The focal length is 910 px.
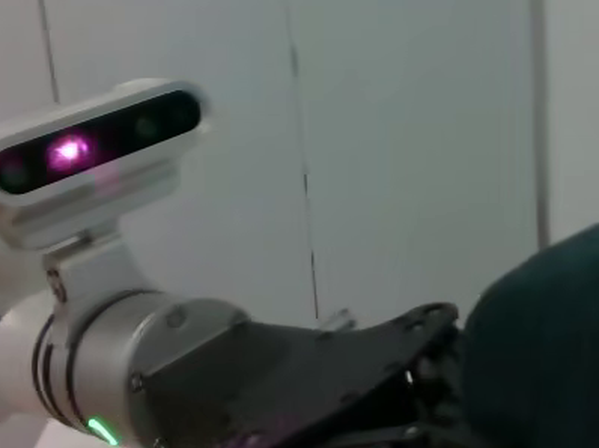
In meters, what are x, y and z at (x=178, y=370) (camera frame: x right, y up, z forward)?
(-0.040, -0.048, 0.309)

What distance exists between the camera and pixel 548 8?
1118 millimetres

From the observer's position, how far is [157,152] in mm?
344

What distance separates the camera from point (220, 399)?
276 millimetres

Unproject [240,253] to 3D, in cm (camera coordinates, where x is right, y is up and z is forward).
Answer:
(-8.3, -4.1, 129.3)

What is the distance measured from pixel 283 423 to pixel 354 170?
100.0cm

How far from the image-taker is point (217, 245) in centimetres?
129.1

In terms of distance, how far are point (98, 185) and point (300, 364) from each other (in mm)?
107

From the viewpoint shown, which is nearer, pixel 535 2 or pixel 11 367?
pixel 11 367

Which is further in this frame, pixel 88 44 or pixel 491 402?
pixel 88 44

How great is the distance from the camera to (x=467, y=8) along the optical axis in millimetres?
1146

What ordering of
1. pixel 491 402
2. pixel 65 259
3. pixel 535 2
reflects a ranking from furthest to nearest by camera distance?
pixel 535 2 > pixel 65 259 > pixel 491 402

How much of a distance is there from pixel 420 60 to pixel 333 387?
37.92 inches

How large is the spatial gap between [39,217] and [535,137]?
0.973 metres

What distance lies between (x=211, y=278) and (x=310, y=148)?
0.242 meters

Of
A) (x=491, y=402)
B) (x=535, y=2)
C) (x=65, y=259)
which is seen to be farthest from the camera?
(x=535, y=2)

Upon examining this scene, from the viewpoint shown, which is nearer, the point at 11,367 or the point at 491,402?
the point at 491,402

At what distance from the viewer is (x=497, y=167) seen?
1.222 m

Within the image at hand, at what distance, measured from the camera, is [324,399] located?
0.819 feet

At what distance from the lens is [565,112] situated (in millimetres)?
1120

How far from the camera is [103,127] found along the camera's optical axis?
12.91 inches

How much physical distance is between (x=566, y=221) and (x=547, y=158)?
3.59 inches

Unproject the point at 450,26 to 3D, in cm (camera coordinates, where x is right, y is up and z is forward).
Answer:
(19.5, 25.5, 115.4)
